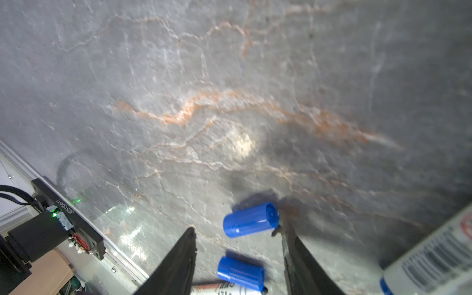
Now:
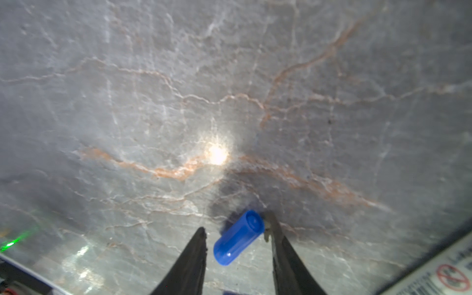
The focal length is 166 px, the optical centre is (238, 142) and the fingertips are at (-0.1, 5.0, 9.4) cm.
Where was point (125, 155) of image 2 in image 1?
[141, 104]
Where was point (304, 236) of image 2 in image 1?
[297, 183]
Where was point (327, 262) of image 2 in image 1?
[325, 218]
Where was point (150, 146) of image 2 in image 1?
[157, 93]
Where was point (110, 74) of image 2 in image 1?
[126, 28]
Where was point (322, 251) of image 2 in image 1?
[318, 203]
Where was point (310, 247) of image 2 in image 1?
[304, 197]
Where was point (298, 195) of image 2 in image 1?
[286, 132]
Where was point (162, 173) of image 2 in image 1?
[168, 119]
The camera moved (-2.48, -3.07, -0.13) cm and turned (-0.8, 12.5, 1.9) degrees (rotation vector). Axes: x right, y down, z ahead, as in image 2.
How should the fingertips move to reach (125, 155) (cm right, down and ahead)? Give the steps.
Match in image 1: (141, 104)
Lens distortion: small
Corrected for the turn = (141, 104) rotated by (0.8, -12.5, -1.9) degrees = (82, 99)
Disparity in y = 99 - 155 = -56 px
Pixels from centre = 99 - 142 = -43 px
Depth = (focal length * move down - pixels from centre * move ahead) / disparity = (166 * (-3.07) - (-43) * (-0.13)) / (-56) = (-509.62 - 5.59) / (-56) = -515.21 / (-56) = 9.2 cm
Right of the camera = (x - centre x) * depth / focal length = (125 - 238) * 9.2 / 166 = -6.3 cm
Down from the camera = (y - centre y) * depth / focal length = (155 - 142) * 9.2 / 166 = 0.7 cm
From the fingertips = (right, down, depth) - fingertips = (-6.3, 0.7, 9.2) - (-0.1, 5.0, 9.4) = (-6.2, -4.3, -0.2) cm
Between the fingers? no
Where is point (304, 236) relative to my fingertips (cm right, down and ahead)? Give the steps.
Match in image 1: (297, 183)
Lens distortion: small
Corrected for the turn = (297, 183) rotated by (0.8, -12.5, -1.9) degrees = (260, 177)
Disparity in y = 177 - 236 = -59 px
Pixels from centre = 177 - 142 = 35 px
Depth = (focal length * move down - pixels from centre * move ahead) / disparity = (166 * (-3.07) - 35 * (-0.13)) / (-59) = (-509.62 - (-4.55)) / (-59) = -505.07 / (-59) = 8.6 cm
Right of the camera ~ 3.4 cm
Down from the camera ~ 4.6 cm
From the fingertips = (right, down, depth) - fingertips = (3.4, 4.6, 8.6) - (-0.1, 5.0, 9.4) = (3.5, -0.4, -0.8) cm
Between the fingers? maybe
